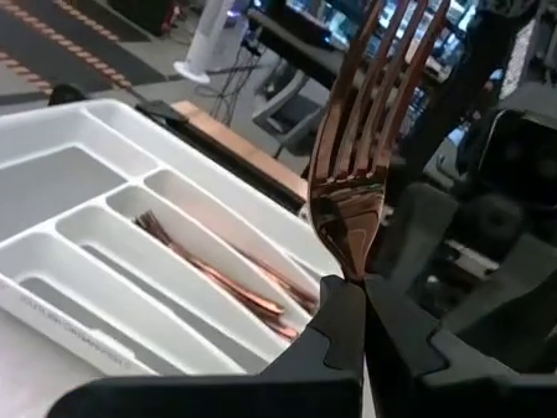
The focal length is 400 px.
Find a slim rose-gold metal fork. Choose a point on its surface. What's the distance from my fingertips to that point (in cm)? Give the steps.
Where the fingertips would meet: pixel (360, 297), depth ≈ 11.0 cm
Slim rose-gold metal fork: pixel (360, 137), depth ≈ 11.6 cm
Ahead = object depth − fingertip depth = 11.6 − 11.0 = 0.6 cm
Right of the fingertips ≈ 0.1 cm
Down from the fingertips ≈ -4.5 cm
Straight-line distance = √(ahead² + right² + down²) = √(0.6² + 0.1² + (-4.5)²) = 4.5 cm
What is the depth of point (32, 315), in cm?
28.5
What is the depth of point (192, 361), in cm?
32.8
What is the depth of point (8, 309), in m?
0.291
